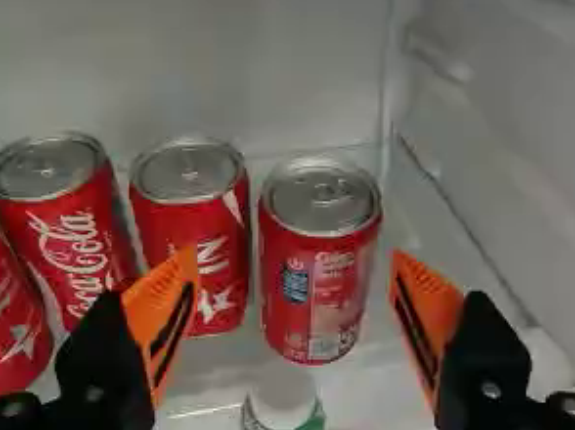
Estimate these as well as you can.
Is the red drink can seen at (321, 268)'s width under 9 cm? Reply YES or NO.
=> YES
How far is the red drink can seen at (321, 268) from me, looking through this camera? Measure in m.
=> The depth of the red drink can seen at (321, 268) is 0.202 m.
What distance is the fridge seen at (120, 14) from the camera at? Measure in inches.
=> The estimated depth of the fridge seen at (120, 14) from the camera is 13.4 in.
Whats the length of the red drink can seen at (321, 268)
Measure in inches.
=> The longest side of the red drink can seen at (321, 268) is approximately 4.2 in.
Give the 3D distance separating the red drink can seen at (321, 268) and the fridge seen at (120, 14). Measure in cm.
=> The Euclidean distance from the red drink can seen at (321, 268) to the fridge seen at (120, 14) measures 25.4 cm.
